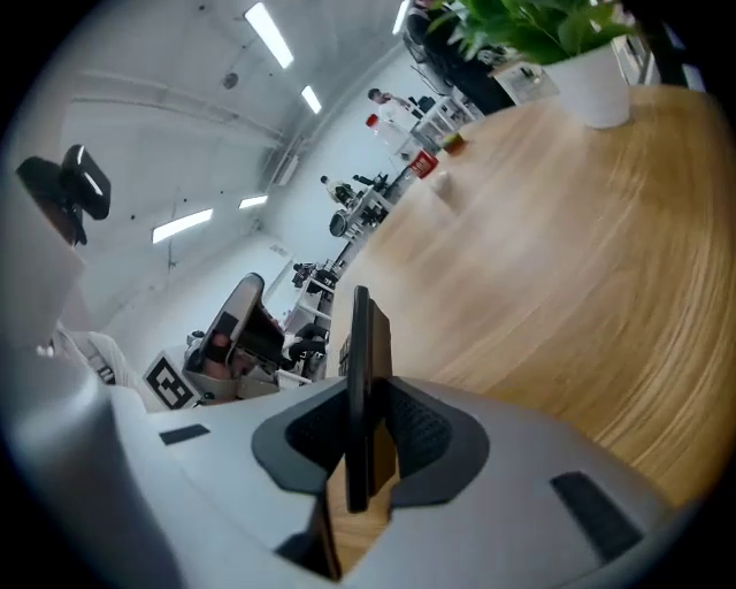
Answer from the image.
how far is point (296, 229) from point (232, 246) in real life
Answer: About 6.7 feet.
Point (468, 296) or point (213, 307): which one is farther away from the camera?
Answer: That would be point (213, 307).
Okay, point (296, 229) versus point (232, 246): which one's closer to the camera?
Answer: Point (232, 246), I think.
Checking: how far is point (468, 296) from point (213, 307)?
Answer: roughly 14.2 feet
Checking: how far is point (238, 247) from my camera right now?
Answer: The camera is 13.5 feet from point (238, 247).
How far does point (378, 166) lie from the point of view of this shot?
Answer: Estimated at 14.6 feet.
